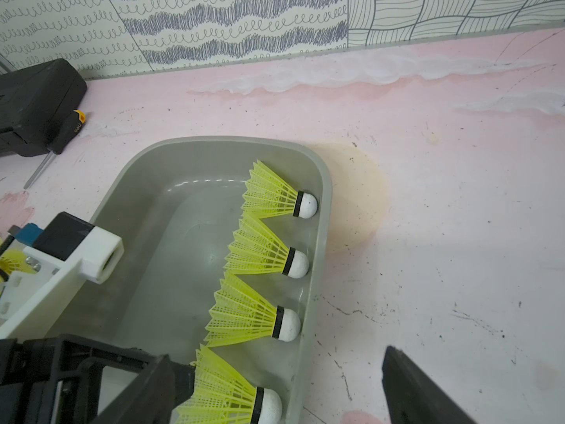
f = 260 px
Q1. Relative to my fingertips, how far to the side is the neon-yellow shuttlecock located at (246,318) in cm? Positive means left.
A1. 2.6

Q2. Sideways move to line up with the near-end shuttlecock located at (272,199), please. Answer in cm. Count left as positive.
A2. 0.5

Q3. In the approach direction, what's the distance between the fingertips and the near-end shuttlecock located at (272,199) in cm?
A3. 19.3

Q4. What is the depth gap between the gripper fingertips and the neon-yellow shuttlecock located at (246,318), along the approach direction only in cm?
A4. 9.9

